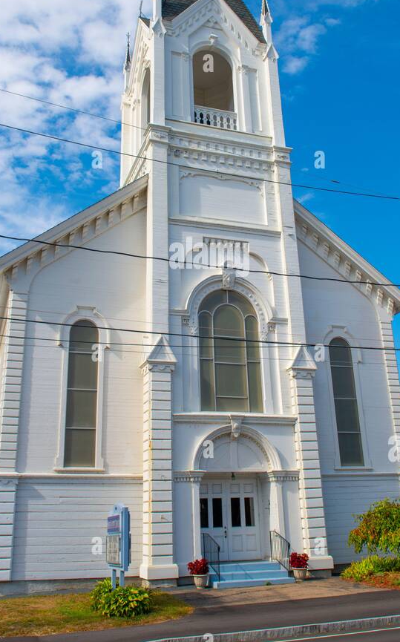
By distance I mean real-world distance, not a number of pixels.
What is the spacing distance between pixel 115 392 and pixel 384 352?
10.7m

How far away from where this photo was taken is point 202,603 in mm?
17345

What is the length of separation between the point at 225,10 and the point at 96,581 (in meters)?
22.1

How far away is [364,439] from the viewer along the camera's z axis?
970 inches

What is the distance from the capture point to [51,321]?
71.5 feet

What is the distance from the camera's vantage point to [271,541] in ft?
71.4

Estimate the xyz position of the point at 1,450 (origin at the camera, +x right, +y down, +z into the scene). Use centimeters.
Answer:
(-577, 374, 1986)

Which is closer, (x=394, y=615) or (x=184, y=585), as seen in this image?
(x=394, y=615)

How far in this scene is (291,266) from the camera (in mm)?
24611

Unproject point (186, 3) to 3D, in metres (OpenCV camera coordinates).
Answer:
(-0.55, -13.07, 27.21)

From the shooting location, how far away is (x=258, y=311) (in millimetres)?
23872

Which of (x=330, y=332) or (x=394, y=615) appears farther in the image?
(x=330, y=332)

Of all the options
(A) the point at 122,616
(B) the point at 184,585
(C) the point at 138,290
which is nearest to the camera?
(A) the point at 122,616

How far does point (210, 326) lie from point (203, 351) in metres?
0.94

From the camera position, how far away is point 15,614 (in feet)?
52.8

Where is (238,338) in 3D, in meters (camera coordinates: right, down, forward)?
(1.34, 0.58, 23.33)

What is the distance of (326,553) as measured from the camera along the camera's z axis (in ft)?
71.2

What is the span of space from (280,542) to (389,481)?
5.46m

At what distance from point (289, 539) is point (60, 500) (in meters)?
7.26

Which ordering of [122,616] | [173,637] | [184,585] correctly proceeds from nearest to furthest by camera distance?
[173,637] < [122,616] < [184,585]

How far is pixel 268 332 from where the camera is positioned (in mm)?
23680

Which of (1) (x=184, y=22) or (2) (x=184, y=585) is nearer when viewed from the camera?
(2) (x=184, y=585)

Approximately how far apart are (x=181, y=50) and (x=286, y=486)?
55.0ft
